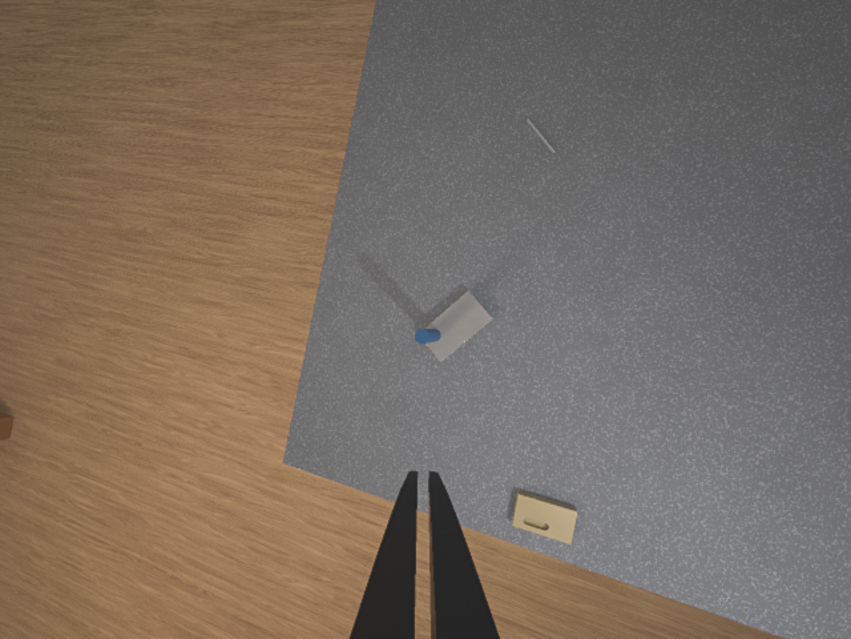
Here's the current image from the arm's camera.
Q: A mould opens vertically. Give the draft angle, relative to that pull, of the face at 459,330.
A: ~90°
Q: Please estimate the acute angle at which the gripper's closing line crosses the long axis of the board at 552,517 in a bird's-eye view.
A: ~9°
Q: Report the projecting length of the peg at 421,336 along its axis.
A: ~3 inches
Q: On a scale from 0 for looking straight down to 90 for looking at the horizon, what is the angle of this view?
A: ~13°
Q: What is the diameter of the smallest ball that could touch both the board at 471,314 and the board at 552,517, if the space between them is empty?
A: ~7 inches
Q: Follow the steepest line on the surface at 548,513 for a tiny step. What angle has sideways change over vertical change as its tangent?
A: ~90°
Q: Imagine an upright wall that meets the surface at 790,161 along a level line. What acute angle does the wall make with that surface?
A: ~90°
